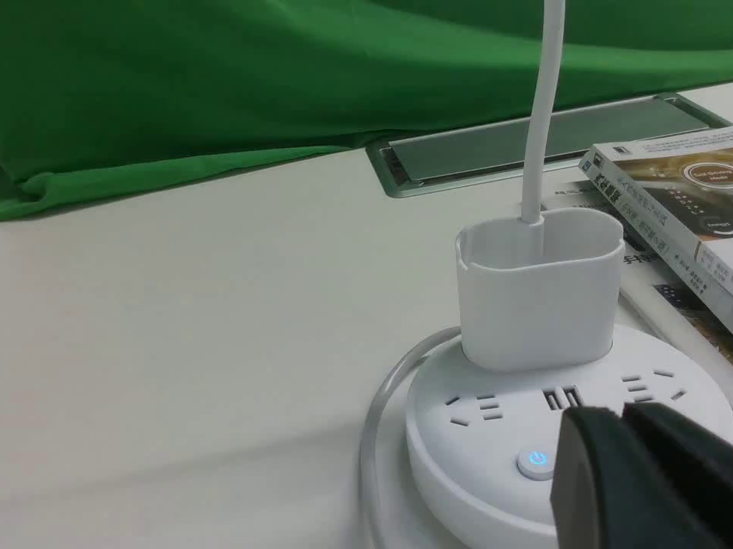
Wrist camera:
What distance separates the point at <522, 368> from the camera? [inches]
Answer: 12.2in
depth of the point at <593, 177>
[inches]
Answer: 19.0in
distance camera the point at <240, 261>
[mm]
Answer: 485mm
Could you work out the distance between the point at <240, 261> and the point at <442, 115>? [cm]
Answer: 25.9cm
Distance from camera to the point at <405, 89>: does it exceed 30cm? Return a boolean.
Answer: True
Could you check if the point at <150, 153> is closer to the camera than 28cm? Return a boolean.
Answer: False
